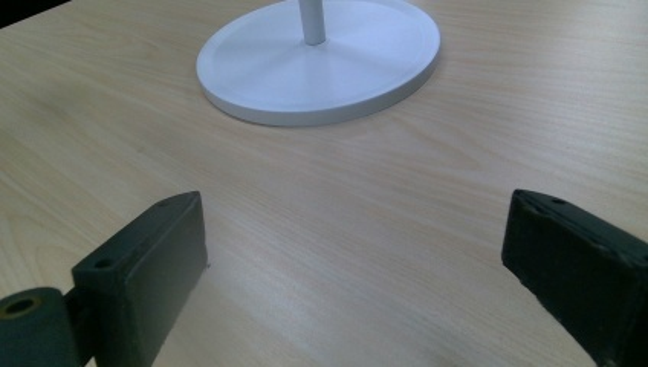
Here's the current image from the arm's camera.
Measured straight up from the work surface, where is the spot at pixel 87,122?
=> 0mm
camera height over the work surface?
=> 144mm
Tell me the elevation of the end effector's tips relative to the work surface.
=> 55mm
